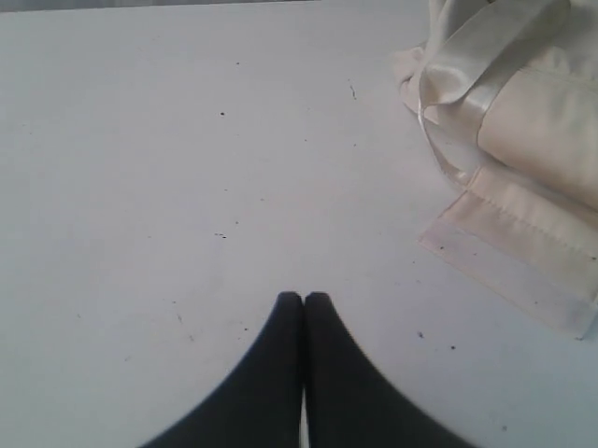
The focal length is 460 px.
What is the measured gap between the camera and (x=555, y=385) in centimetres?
22.4

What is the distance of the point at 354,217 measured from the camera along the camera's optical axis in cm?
31.4

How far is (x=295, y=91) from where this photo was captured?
0.435 meters

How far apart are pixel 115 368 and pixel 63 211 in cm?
13.8

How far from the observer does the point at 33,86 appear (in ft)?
1.540

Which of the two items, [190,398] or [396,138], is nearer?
[190,398]

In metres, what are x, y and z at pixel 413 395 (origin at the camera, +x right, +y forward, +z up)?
(0.055, 0.221, -0.091)

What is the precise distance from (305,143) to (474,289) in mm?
175

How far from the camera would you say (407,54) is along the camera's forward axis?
0.468 metres

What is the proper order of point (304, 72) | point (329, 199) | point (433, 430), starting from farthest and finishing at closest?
point (304, 72)
point (329, 199)
point (433, 430)

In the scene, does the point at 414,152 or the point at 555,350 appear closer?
the point at 555,350

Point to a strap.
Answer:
(468, 76)

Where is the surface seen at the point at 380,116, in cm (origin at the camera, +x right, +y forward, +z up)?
(7.3, 40.1, 7.6)

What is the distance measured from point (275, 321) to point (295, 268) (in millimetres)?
183

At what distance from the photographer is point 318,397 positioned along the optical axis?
7.4 centimetres

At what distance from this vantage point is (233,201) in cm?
32.9

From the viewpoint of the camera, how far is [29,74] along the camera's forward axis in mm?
490

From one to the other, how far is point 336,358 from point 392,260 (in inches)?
8.12
